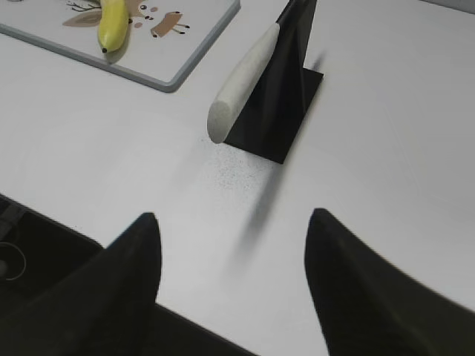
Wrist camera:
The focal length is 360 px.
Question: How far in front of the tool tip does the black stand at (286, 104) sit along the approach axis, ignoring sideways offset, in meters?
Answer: approx. 0.318 meters

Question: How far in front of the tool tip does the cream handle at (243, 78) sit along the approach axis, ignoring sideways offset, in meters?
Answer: approx. 0.179 meters

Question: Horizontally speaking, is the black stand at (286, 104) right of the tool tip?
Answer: yes

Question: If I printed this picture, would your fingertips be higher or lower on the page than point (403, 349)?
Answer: higher

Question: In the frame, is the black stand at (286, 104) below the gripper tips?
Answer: no

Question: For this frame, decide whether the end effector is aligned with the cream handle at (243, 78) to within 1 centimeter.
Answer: no

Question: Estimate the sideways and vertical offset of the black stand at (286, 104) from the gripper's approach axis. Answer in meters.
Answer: right by 0.065 meters / down by 0.040 meters

